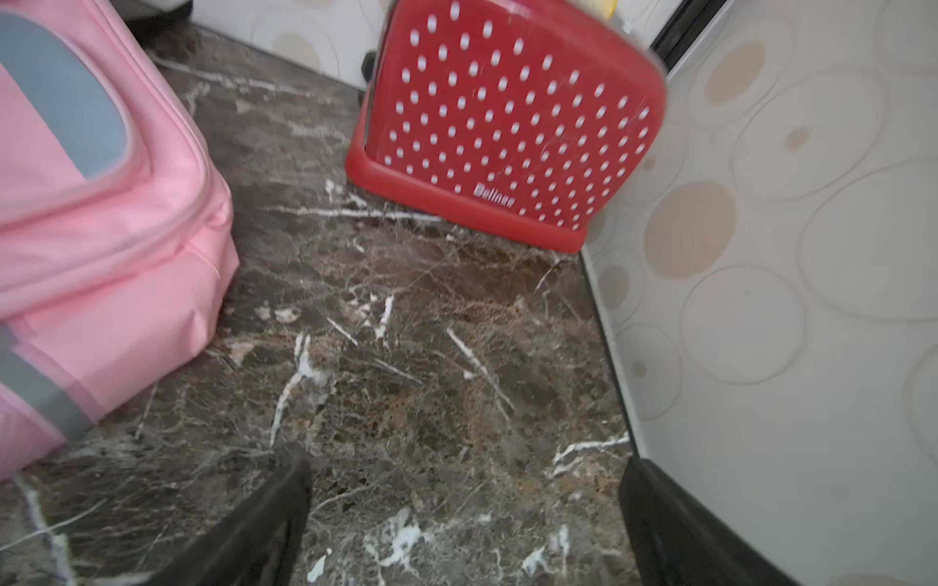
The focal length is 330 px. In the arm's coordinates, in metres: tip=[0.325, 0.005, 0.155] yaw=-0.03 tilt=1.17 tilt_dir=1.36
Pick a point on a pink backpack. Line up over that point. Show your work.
Pink backpack: pixel (118, 257)
Going straight down, the gripper lands at: (373, 525)
Offset right in the picture ≈ -0.163 m
Offset up in the picture ≈ 0.100 m
Picture right, in the arm's axes = (cos(yaw), sin(yaw)) = (cos(-0.03), sin(-0.03)) = (1.000, -0.030)
Picture up, in the arm's axes = (-sin(yaw), cos(yaw)) = (0.030, 1.000)
Move = offset right × picture right + offset up × picture up = -0.163 × (1.000, -0.030) + 0.100 × (0.030, 1.000) = (-0.160, 0.105) m
Target = tip + move = (0.325, 0.005) + (-0.160, 0.105) = (0.165, 0.110) m
Distance to move = √((-0.160)² + 0.105²) = 0.191 m
Lined up before the move (within 0.02 m)? 0.191 ≥ 0.02, so no
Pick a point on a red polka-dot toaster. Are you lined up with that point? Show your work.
Red polka-dot toaster: pixel (513, 113)
Going straight down, the gripper lands at: (373, 525)
Offset right in the picture ≈ 0.043 m
Offset up in the picture ≈ 0.260 m
Picture right, in the arm's axes = (cos(yaw), sin(yaw)) = (cos(-0.03), sin(-0.03)) = (1.000, -0.030)
Picture up, in the arm's axes = (-sin(yaw), cos(yaw)) = (0.030, 1.000)
Move = offset right × picture right + offset up × picture up = 0.043 × (1.000, -0.030) + 0.260 × (0.030, 1.000) = (0.051, 0.259) m
Target = tip + move = (0.325, 0.005) + (0.051, 0.259) = (0.376, 0.264) m
Distance to move = √(0.051² + 0.259²) = 0.264 m
Lined up (within 0.02 m)? 0.264 ≥ 0.02, so no
